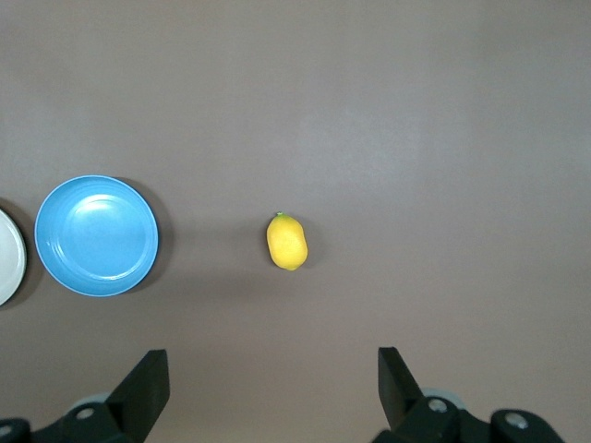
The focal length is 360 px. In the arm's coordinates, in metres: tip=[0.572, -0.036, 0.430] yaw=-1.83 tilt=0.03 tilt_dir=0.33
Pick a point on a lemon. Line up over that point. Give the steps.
Lemon: pixel (288, 248)
Where the gripper would land: (292, 239)
Gap right in the image ≈ -0.007 m
Gap up in the image ≈ -0.014 m
Image right, in the arm's axes = (cos(yaw), sin(yaw)) = (cos(-1.83), sin(-1.83)) = (-0.256, -0.967)
Image up, in the arm's axes = (-sin(yaw), cos(yaw)) = (0.967, -0.256)
Move = gap right * image right + gap up * image up = -0.007 * (-0.256, -0.967) + (-0.014) * (0.967, -0.256) = (-0.012, 0.010) m
Target = tip + move = (0.572, -0.036) + (-0.012, 0.010) = (0.560, -0.026) m
Distance to move = sqrt((-0.012)^2 + 0.010^2) = 0.016 m
Lined up before moving (within 0.02 m)? 0.016 < 0.02, so yes
